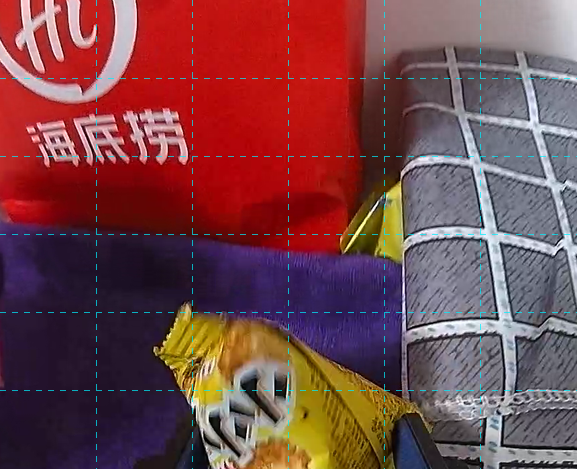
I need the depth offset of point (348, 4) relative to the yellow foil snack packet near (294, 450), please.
~1.6 inches.
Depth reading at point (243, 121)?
~6.1 inches.
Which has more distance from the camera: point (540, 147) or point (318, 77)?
Point (540, 147).
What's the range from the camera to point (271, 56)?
~5.3 inches.
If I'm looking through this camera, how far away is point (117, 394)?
~6.8 inches.
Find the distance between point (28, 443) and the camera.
~6.1 inches.
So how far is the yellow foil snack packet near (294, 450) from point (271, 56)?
~4.8 inches.
